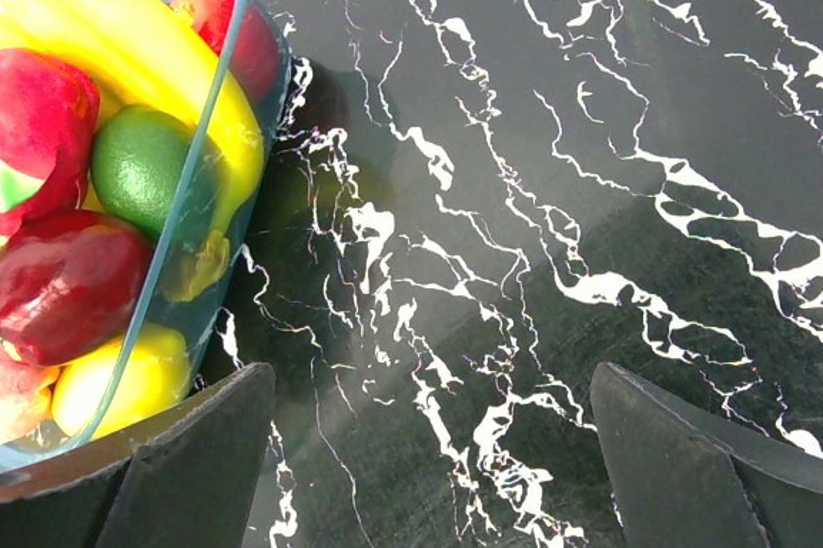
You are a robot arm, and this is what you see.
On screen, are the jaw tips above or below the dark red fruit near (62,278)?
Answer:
Below.
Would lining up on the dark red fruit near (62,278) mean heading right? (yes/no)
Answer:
No.
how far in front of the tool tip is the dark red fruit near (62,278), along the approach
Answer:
Around 108 millimetres.
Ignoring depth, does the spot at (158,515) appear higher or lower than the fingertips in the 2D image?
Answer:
Lower.
